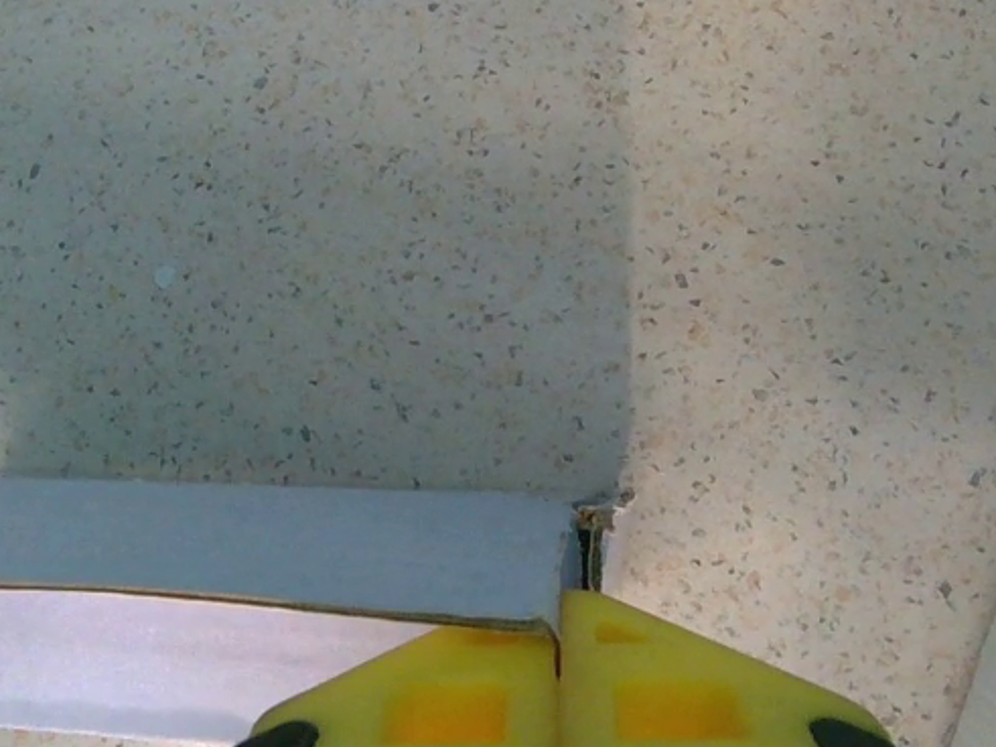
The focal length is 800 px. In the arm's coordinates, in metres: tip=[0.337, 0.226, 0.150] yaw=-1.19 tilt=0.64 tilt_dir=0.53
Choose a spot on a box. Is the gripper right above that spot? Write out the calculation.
Box: pixel (106, 607)
Where the gripper would land: (614, 544)
Gap right in the picture ≈ -0.059 m
Gap up in the picture ≈ 0.002 m
Picture right, in the arm's axes = (cos(yaw), sin(yaw)) = (cos(-1.19), sin(-1.19)) = (0.372, -0.928)
Picture up, in the arm's axes = (-sin(yaw), cos(yaw)) = (0.928, 0.372)
Move = gap right * picture right + gap up * picture up = -0.059 * (0.372, -0.928) + 0.002 * (0.928, 0.372) = (-0.020, 0.055) m
New position = tip + move = (0.337, 0.226) + (-0.020, 0.055) = (0.317, 0.281) m
Length of the move = sqrt((-0.020)^2 + 0.055^2) = 0.059 m
Lined up (within 0.02 m)? 0.059 >= 0.02, so no
